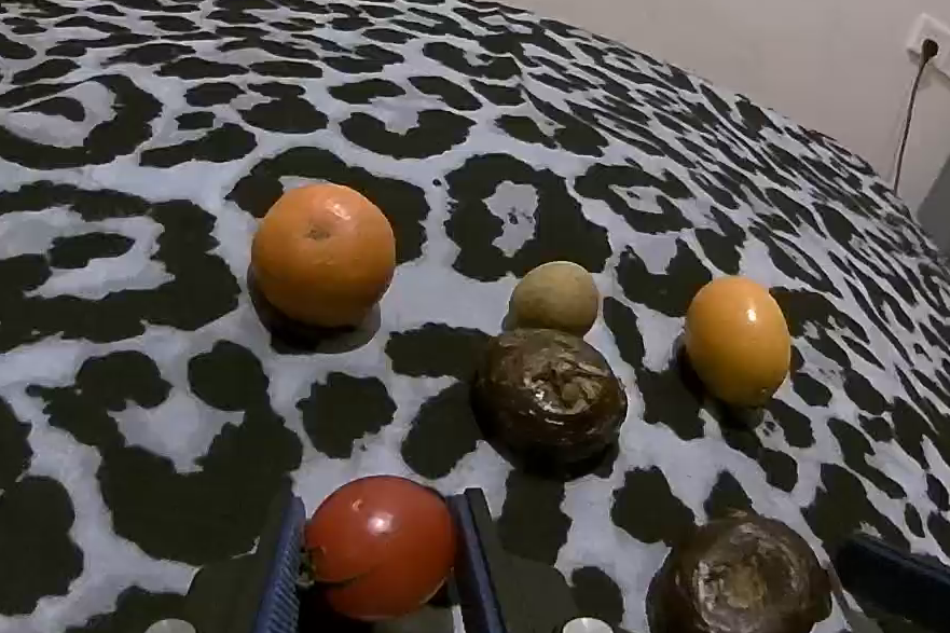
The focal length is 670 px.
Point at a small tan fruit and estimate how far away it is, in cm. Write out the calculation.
Pixel: (555, 297)
Opposite edges: (513, 290), (599, 302)
Apparent size = sqrt((599 - 513)**2 + (302 - 290)**2) = 87 px
True size ~ 2.7 cm
Distance from the camera = focal length * true size / apparent size = 670 * 2.7 / 87 = 20.8 cm
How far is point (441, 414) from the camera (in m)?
0.174
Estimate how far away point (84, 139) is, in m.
0.215
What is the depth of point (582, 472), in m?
0.170
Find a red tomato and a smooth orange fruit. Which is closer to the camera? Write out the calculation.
Red tomato: at (382, 540), depth ~ 10.9 cm
Smooth orange fruit: at (321, 244), depth ~ 16.8 cm
Depths: 10.9 < 16.8
Answer: red tomato
